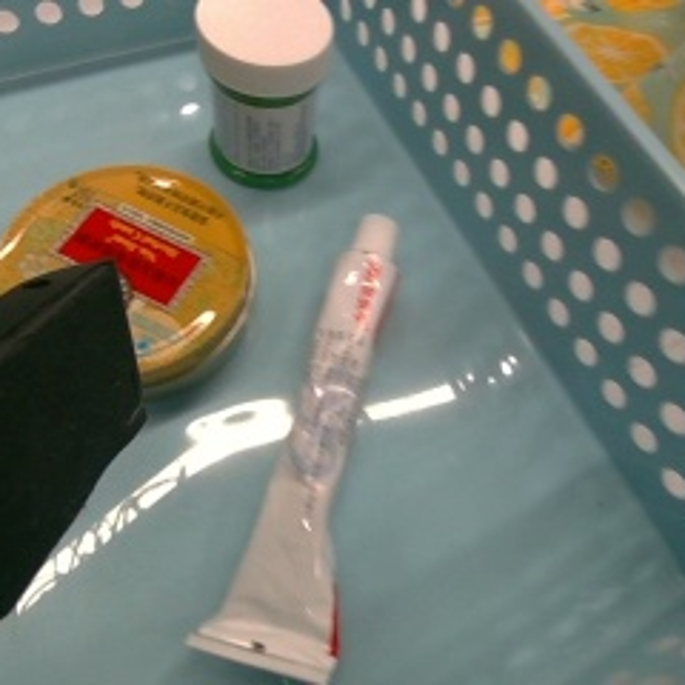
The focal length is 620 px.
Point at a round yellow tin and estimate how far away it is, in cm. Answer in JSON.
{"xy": [141, 218], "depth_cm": 18.0}
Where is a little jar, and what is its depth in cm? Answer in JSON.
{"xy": [264, 35], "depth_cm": 17.8}
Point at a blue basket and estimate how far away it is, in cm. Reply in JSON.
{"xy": [583, 540], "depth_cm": 18.1}
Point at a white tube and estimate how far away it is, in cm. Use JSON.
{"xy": [272, 629], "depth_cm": 14.6}
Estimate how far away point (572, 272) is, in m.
0.179
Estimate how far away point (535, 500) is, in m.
0.184
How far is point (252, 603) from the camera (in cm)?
14.9
